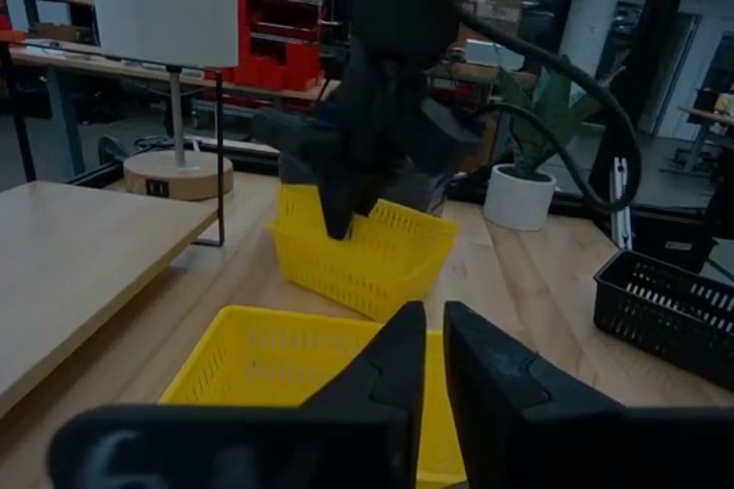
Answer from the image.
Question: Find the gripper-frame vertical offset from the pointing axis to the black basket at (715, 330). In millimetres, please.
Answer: For the arm to point straight at the black basket at (715, 330), its up/down shift in the end effector's frame is 134 millimetres down.

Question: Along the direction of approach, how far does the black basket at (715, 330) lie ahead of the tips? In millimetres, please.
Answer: Only counting the approach direction, the black basket at (715, 330) is forward of the fingertip plane by 224 millimetres.

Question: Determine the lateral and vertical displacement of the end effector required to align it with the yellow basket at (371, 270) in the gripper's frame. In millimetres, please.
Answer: To line the gripper up with the yellow basket at (371, 270) in its own frame, it should move 36 millimetres left and 94 millimetres down.

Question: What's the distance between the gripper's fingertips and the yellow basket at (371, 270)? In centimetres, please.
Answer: The distance from the fingertips to the yellow basket at (371, 270) is 27.6 centimetres.

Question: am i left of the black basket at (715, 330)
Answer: Yep.

